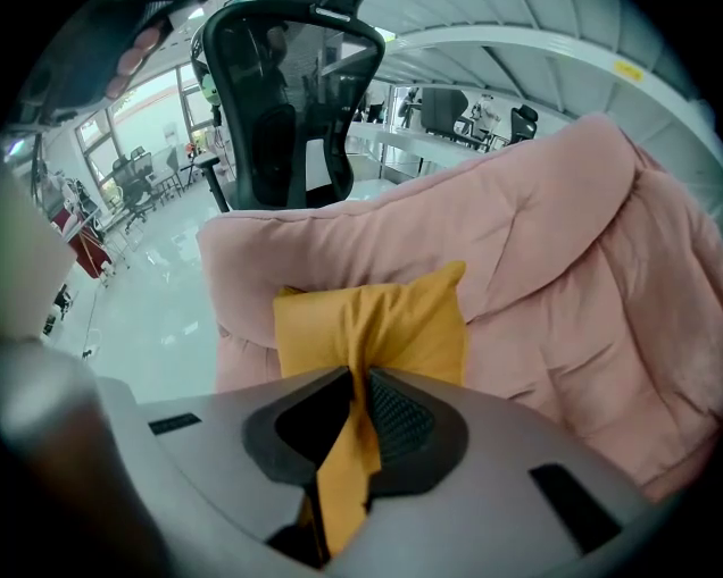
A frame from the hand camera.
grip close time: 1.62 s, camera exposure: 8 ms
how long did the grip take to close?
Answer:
1.62 s
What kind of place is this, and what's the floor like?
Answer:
It looks like an office or lab with a shiny, pale floor.
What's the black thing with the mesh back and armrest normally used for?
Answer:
sitting at a desk
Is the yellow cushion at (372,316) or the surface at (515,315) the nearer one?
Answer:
the yellow cushion at (372,316)
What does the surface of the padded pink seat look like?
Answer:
It's soft fabric with creases and seams.
